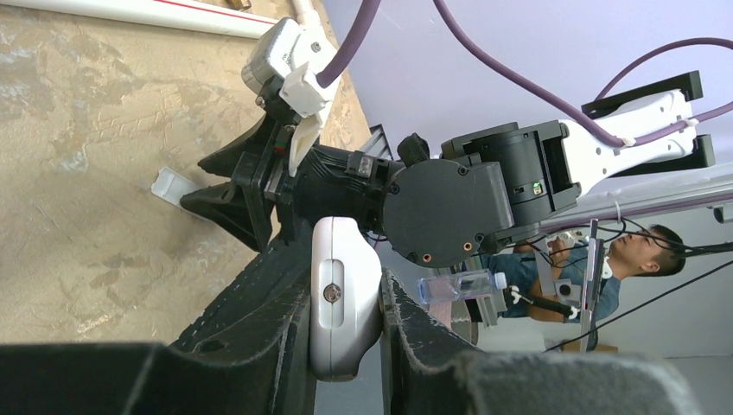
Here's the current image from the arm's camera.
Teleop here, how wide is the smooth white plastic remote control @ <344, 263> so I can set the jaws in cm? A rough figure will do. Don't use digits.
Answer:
two centimetres
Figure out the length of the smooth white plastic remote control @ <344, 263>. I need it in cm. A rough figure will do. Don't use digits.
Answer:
five centimetres
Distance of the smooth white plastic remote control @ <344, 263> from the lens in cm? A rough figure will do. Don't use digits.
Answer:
twelve centimetres
